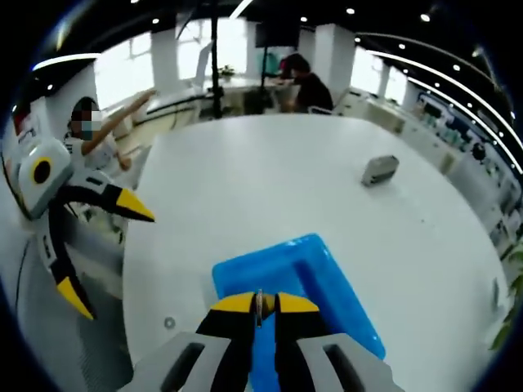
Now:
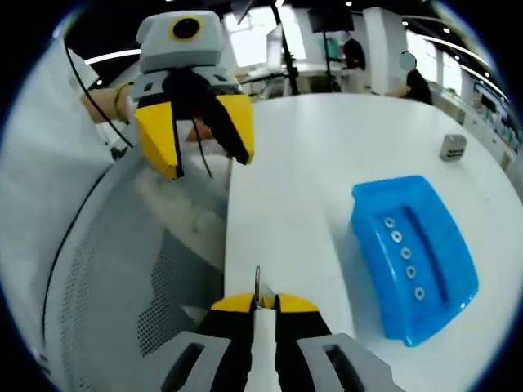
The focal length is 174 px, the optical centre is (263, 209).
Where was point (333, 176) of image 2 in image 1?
[218, 231]
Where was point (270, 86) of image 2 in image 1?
[201, 104]
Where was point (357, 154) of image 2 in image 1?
[253, 198]
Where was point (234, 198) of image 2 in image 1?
[128, 259]
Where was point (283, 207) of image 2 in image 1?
[167, 271]
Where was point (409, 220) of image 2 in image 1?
[300, 277]
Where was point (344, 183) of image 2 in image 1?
[229, 239]
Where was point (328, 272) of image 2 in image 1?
hidden
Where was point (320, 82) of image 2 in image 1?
[254, 98]
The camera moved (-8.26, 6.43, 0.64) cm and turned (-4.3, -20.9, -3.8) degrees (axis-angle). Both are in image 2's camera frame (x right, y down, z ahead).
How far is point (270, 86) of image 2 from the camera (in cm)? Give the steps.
In image 1: (201, 104)
Lens distortion: too large to triangulate
Estimated depth ≈ 169.6 cm
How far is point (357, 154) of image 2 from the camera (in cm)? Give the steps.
In image 1: (253, 198)
Lens distortion: too large to triangulate
Estimated depth ≈ 28.3 cm
